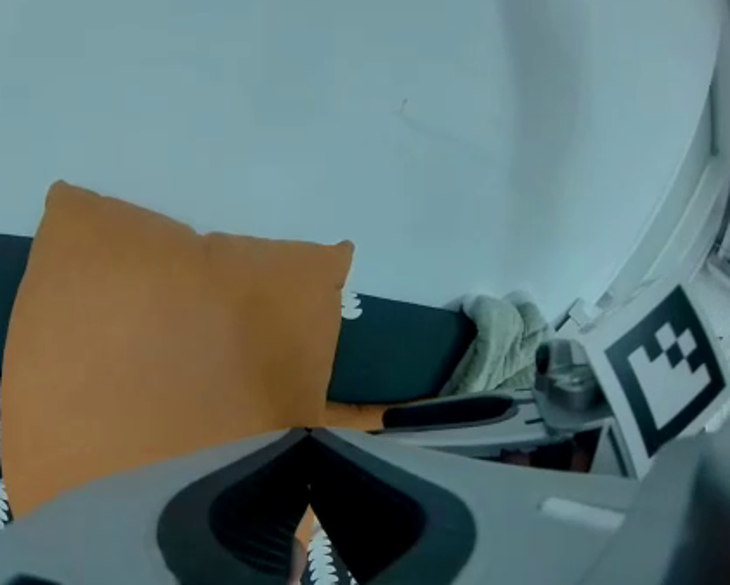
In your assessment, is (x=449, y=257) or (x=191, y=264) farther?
(x=449, y=257)

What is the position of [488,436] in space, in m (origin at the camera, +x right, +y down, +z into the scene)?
(0.064, 0.070, 0.119)

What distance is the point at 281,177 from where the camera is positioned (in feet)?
1.028

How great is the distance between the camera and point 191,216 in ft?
0.957

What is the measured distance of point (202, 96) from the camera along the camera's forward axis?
21.9 centimetres

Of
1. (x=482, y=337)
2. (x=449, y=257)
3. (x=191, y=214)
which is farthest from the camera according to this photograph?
(x=482, y=337)

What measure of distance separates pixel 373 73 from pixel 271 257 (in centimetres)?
26.0

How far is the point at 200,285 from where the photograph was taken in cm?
21.1

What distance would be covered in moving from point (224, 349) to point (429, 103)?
1.294 ft

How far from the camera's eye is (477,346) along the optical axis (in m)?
0.582

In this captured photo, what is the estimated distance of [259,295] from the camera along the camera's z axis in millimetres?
238

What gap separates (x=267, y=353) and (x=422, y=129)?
1.154 feet

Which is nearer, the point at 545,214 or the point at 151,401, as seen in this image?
the point at 151,401

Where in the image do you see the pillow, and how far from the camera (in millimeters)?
[170, 351], 184 millimeters

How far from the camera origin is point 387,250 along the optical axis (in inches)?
17.64

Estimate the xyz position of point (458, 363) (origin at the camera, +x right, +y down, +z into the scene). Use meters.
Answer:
(0.227, 0.167, 0.617)

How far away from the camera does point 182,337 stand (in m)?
0.192

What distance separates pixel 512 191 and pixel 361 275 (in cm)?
32.5
